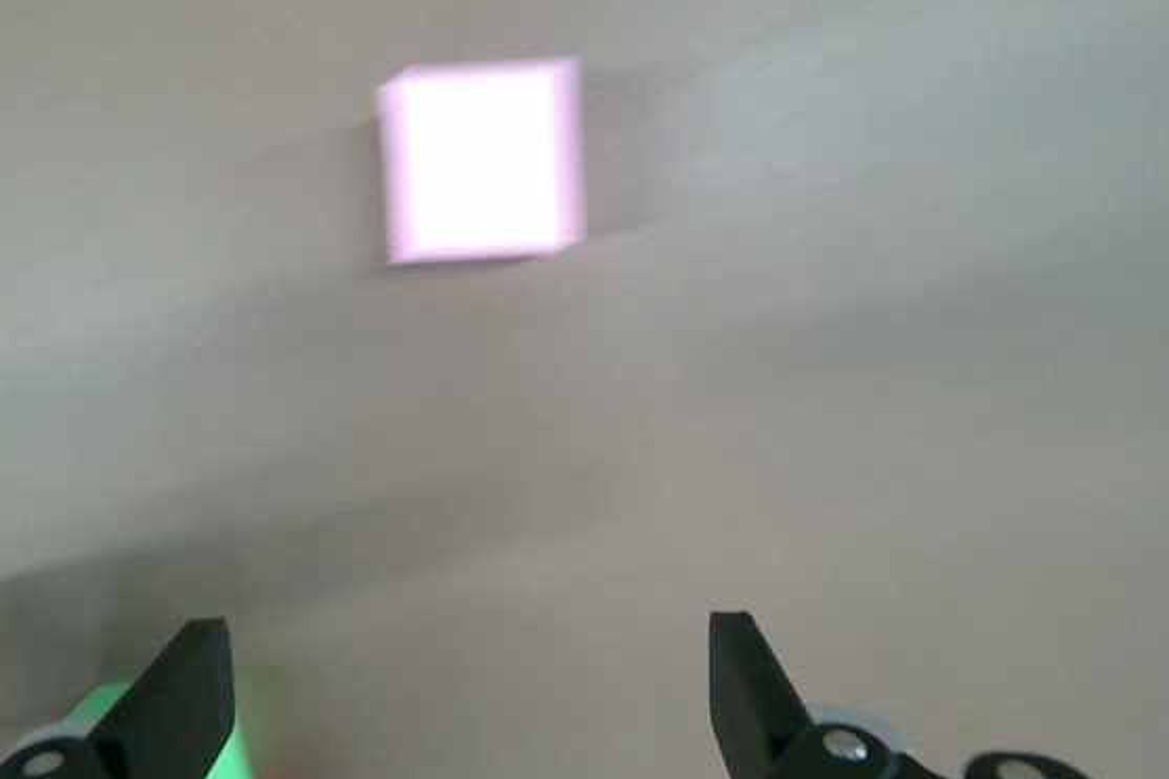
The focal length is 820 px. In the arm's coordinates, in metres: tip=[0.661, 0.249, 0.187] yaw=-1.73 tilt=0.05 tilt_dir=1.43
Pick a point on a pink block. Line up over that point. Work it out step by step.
Pink block: pixel (481, 139)
Spot straight below the gripper: (518, 420)
Error right in the picture ≈ -0.009 m
Error up in the picture ≈ 0.112 m
Picture right, in the arm's axes = (cos(yaw), sin(yaw)) = (cos(-1.73), sin(-1.73)) = (-0.159, -0.987)
Picture up, in the arm's axes = (-sin(yaw), cos(yaw)) = (0.987, -0.159)
Move = error right × picture right + error up × picture up = -0.009 × (-0.159, -0.987) + 0.112 × (0.987, -0.159) = (0.112, -0.009) m
New position = tip + move = (0.661, 0.249) + (0.112, -0.009) = (0.773, 0.240) m
Length of the move = √(0.112² + (-0.009)²) = 0.112 m
Lined up to begin with (within 0.02 m)? 0.112 ≥ 0.02, so no
